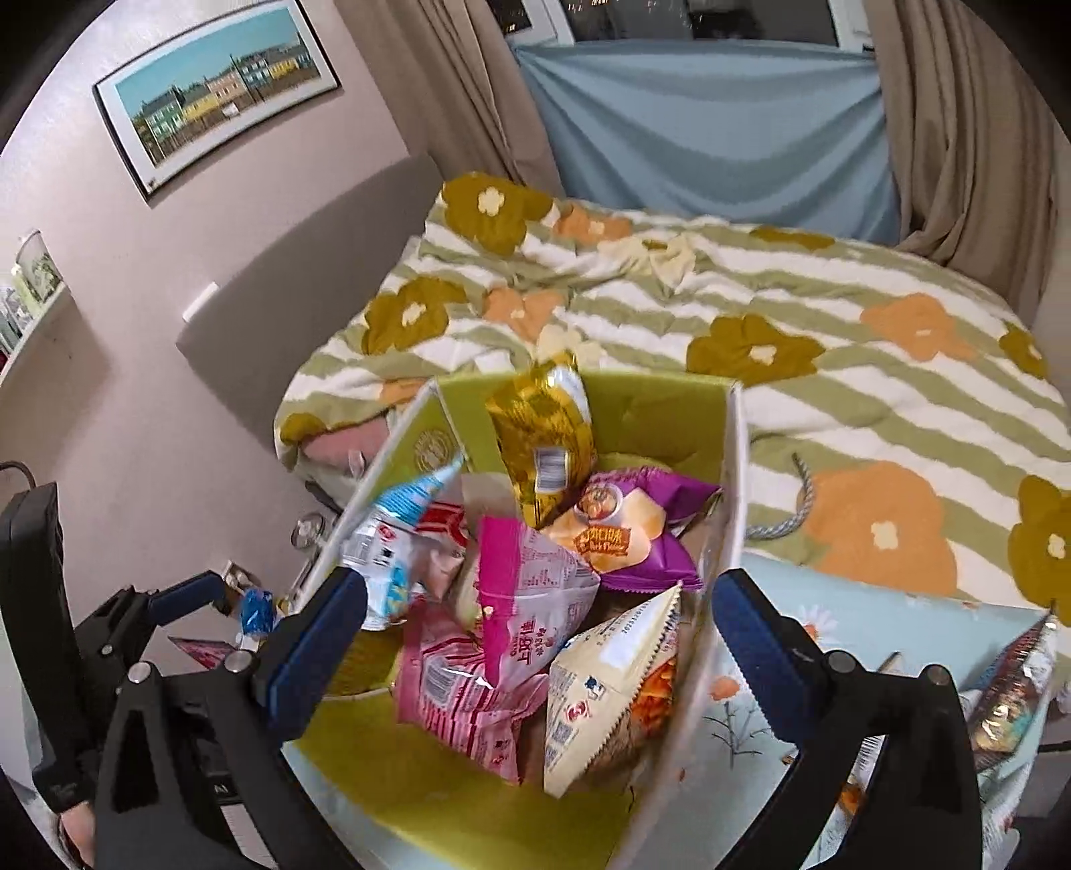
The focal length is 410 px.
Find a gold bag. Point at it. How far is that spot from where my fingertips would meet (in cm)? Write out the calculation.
Where the fingertips would meet: at (539, 569), depth ≈ 12.9 cm
Gold bag: at (543, 442), depth ≈ 26.4 cm
Ahead = object depth - fingertip depth = 26.4 - 12.9 = 13.5 cm
Right of the fingertips ≈ 0.3 cm
Down from the fingertips ≈ -4.5 cm
Straight-line distance = √(ahead² + right² + down²) = √(13.5² + 0.3² + (-4.5)²) = 14.2 cm
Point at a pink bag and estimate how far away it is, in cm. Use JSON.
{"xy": [529, 603], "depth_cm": 21.3}
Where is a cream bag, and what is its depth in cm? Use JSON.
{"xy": [603, 697], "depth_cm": 17.4}
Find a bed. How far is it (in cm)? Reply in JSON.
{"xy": [837, 322], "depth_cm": 62.5}
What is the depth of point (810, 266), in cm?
70.2
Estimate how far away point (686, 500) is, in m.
0.278
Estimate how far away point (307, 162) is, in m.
0.903
